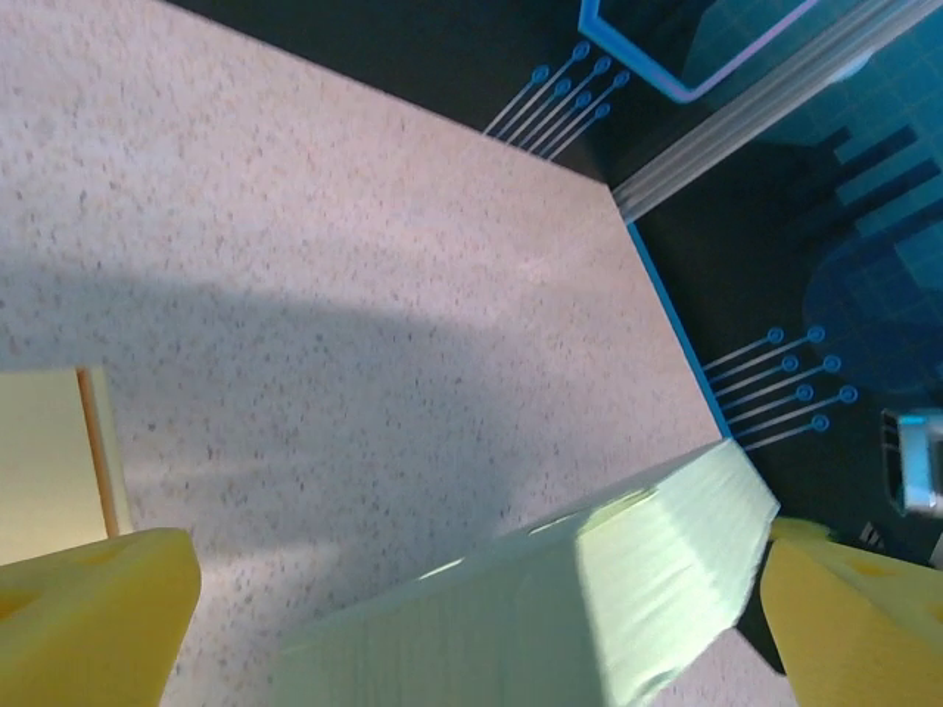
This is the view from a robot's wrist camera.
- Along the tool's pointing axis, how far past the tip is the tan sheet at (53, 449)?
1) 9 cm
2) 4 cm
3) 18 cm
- 1)
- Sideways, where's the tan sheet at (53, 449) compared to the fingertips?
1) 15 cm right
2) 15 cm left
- 2)
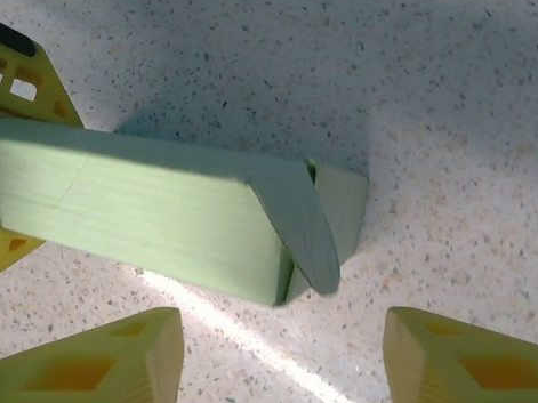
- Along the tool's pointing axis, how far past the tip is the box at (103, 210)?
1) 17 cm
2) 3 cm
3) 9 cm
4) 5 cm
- 4)
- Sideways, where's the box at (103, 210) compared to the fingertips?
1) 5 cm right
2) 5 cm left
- 2)
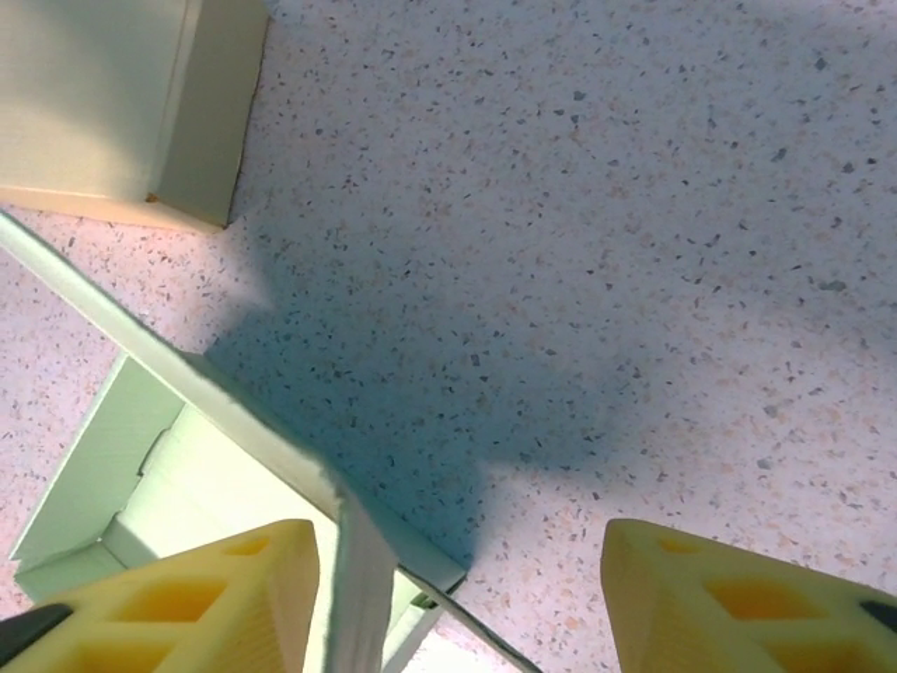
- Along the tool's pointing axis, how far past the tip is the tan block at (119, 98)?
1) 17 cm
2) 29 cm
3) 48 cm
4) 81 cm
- 1)
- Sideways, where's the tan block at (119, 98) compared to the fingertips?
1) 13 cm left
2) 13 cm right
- 1)
